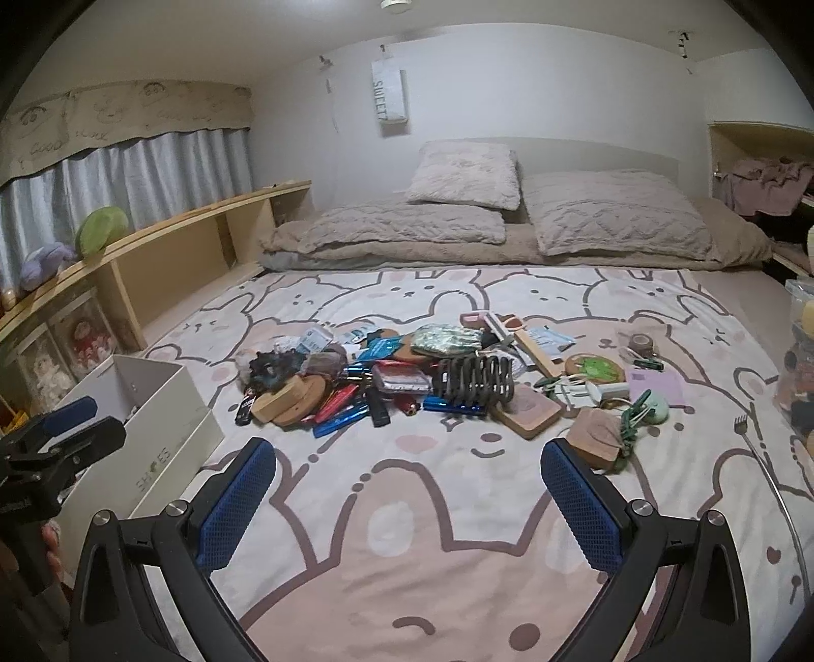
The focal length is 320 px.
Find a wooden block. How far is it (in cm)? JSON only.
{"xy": [527, 410], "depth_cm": 35.0}
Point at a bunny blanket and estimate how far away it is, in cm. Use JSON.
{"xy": [407, 535], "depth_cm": 24.9}
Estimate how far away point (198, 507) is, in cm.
6.3
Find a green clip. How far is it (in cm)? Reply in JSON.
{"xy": [644, 410], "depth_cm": 28.7}
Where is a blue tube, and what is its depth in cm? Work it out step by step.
Position in the image: (341, 421)
Edge pixels: (313, 433), (369, 407)
Size in the image = √((369 - 313)² + (433 - 407)²) = 62 px
Real size ≈ 8.2 cm
Distance = focal length × real size / size in the image = 320 × 8.2 / 62 = 42.3 cm
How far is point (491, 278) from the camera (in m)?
0.758
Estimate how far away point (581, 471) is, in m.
0.080
